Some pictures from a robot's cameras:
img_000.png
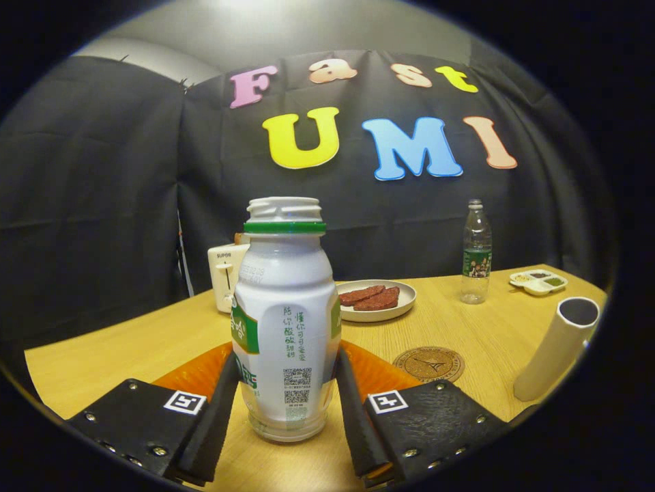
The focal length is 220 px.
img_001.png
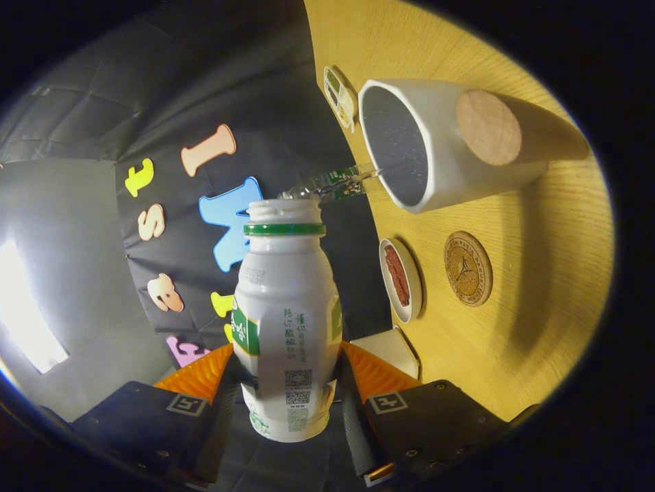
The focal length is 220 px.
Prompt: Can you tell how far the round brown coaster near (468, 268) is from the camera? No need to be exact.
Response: 0.20 meters.

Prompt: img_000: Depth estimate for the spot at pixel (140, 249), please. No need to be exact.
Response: 0.65 meters.

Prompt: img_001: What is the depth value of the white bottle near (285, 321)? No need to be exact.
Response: 0.09 meters.

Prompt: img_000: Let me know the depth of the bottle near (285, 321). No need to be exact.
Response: 0.09 meters.

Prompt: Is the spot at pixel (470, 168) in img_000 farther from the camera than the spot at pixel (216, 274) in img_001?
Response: No.

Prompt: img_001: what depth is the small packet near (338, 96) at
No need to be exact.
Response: 0.41 meters.

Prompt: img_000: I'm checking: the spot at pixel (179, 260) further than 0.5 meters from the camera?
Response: Yes.

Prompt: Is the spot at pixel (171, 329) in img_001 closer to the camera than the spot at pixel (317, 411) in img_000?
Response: No.

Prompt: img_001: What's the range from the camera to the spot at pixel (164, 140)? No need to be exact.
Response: 0.74 meters.

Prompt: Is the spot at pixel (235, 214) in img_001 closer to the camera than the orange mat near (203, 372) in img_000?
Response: No.

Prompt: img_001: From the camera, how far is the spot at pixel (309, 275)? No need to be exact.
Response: 0.10 meters.

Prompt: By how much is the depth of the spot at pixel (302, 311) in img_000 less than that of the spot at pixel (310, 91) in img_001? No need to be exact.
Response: 0.59 meters.

